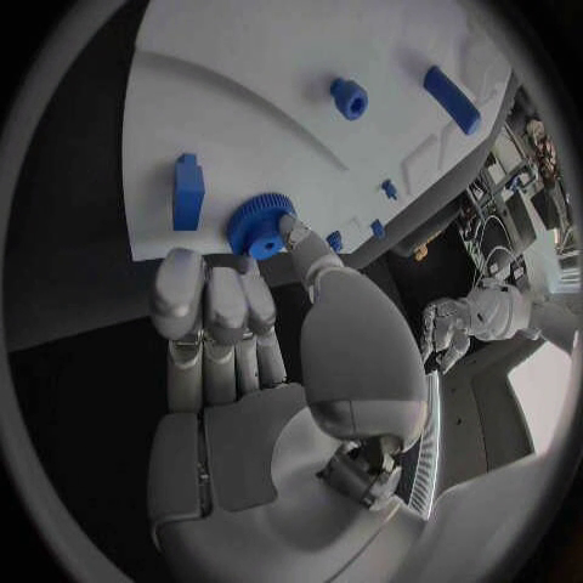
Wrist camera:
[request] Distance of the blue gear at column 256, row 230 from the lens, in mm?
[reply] 120
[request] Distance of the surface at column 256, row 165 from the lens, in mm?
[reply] 92
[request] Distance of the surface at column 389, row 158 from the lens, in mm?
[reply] 126
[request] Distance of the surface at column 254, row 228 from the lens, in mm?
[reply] 120
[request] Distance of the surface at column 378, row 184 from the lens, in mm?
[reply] 160
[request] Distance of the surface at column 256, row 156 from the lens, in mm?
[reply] 86
